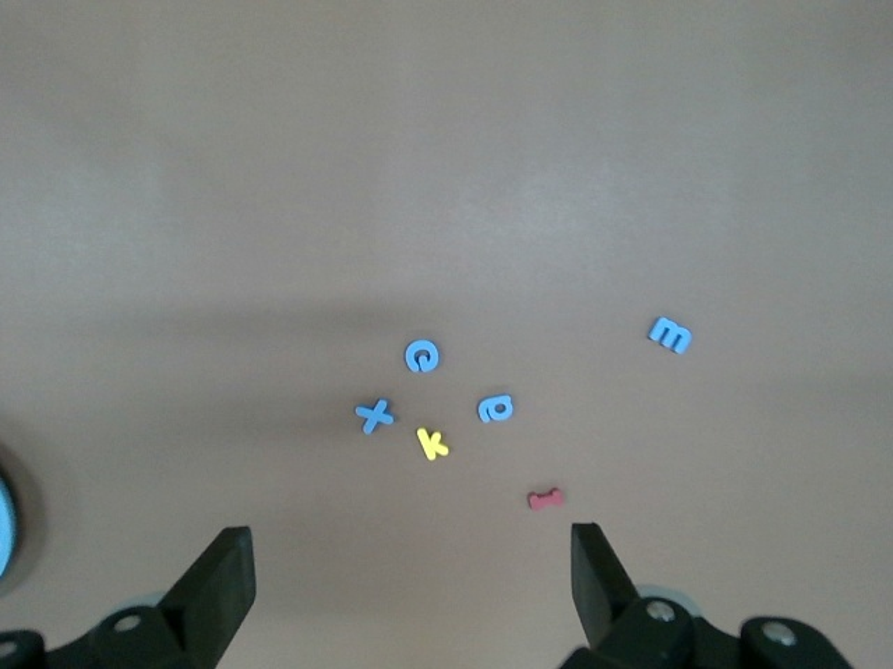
Query: Which way must you shift to be aligned with the blue cross-shaped letter: left or right?
Result: left
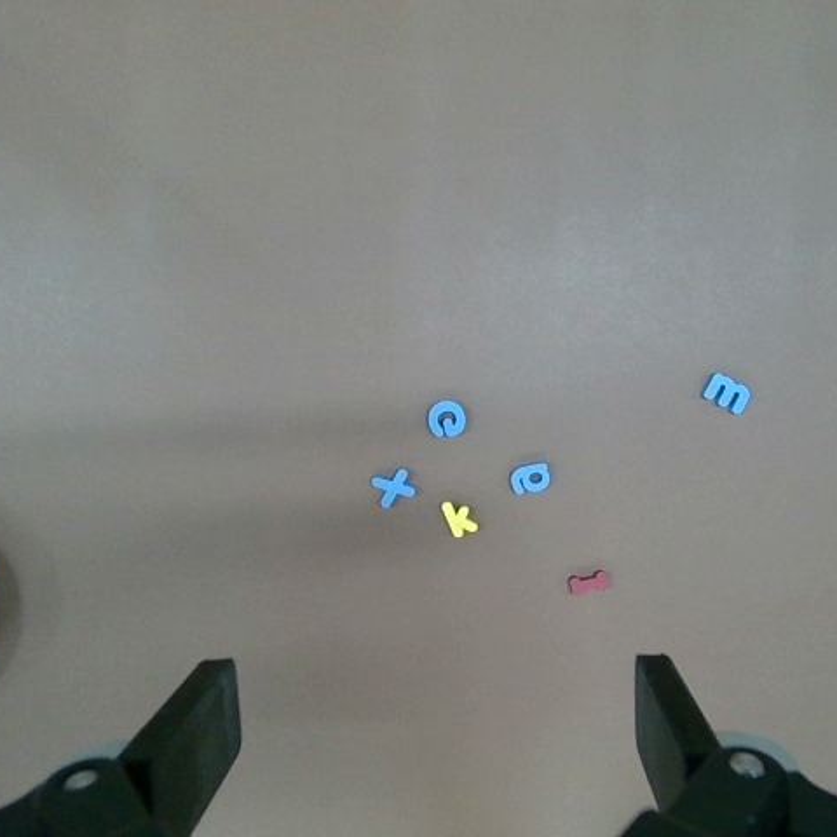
Query: Which way must you shift to be aligned with the blue cross-shaped letter: left or right?
Result: left
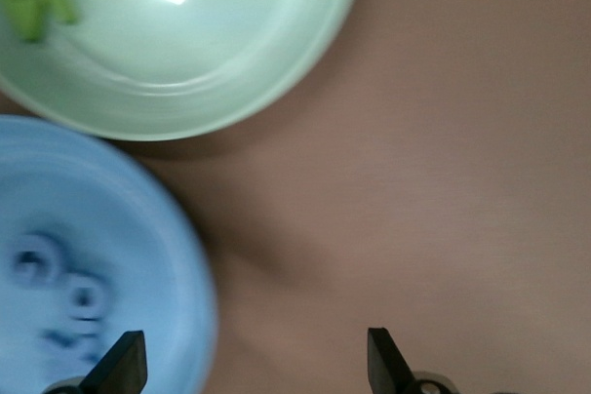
Query: Which way must you shift to be aligned with the pale green plate at (x=178, y=49): left or right?
Result: left
